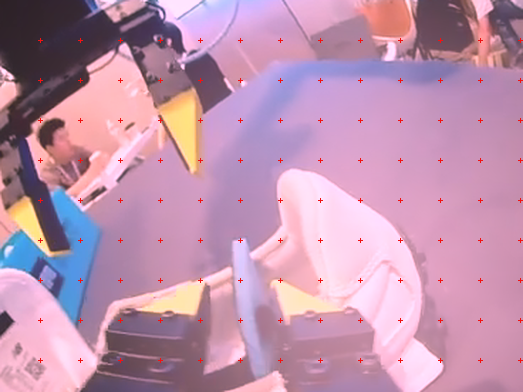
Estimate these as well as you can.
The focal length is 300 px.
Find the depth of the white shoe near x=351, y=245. 97 millimeters
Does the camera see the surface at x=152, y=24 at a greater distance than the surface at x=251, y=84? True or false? False
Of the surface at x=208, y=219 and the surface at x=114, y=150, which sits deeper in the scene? The surface at x=114, y=150
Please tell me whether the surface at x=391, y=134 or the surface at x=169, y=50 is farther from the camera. The surface at x=391, y=134
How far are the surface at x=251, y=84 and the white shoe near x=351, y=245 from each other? 836 millimeters
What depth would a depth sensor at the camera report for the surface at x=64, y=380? 108 millimeters
